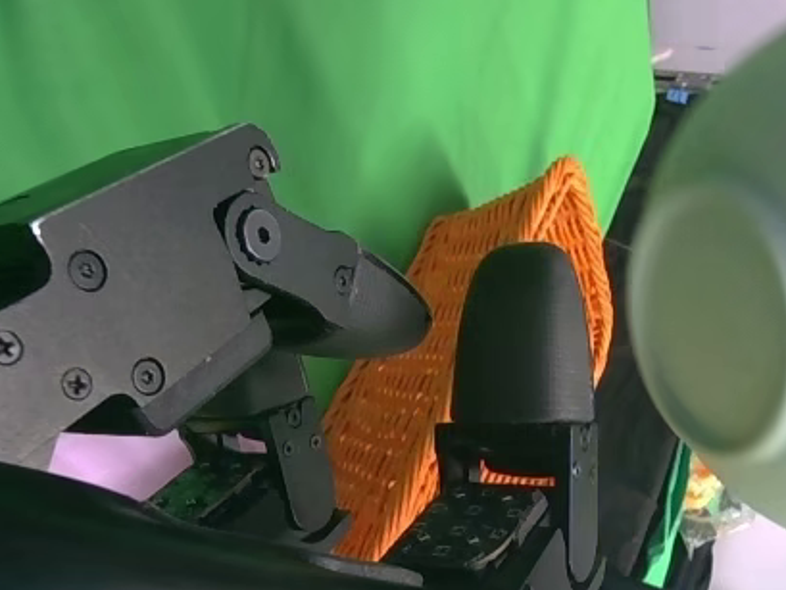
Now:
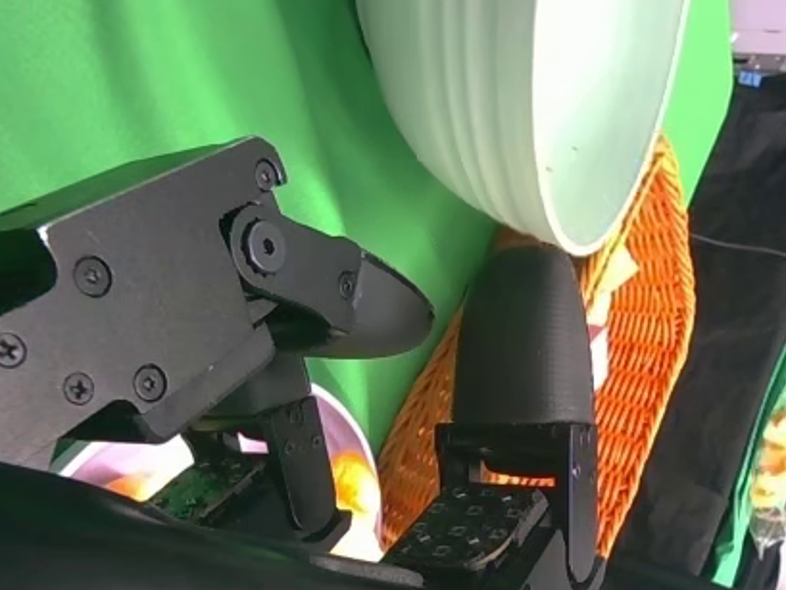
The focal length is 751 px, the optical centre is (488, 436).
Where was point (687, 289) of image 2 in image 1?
[603, 301]
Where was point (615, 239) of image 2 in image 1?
hidden
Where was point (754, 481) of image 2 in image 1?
[685, 484]
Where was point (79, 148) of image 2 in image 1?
out of view
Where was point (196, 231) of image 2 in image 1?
on the gripper
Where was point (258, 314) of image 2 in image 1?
on the gripper
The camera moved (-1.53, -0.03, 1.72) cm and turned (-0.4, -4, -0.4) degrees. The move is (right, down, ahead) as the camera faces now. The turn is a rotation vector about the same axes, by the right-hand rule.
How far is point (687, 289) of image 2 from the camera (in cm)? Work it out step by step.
Match in image 1: (603, 301)
Lens distortion: small
Corrected for the turn = (603, 301) rotated by (0.4, 4, 0.4) degrees = (658, 295)
Parallax in x = 658 - 687 = -29 px
Pixels from centre = 658 - 488 = 170 px
Depth = (focal length * move right - pixels from centre * move ahead) / parallax = (751 * (-1.53) - 170 * 1.72) / (-29) = (-1149.03 - 292.4) / (-29) = -1441.43 / (-29) = 49.7 cm
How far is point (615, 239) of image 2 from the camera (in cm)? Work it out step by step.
Match in image 1: hidden, so can't triangulate
Depth by eye ~ 35.5 cm
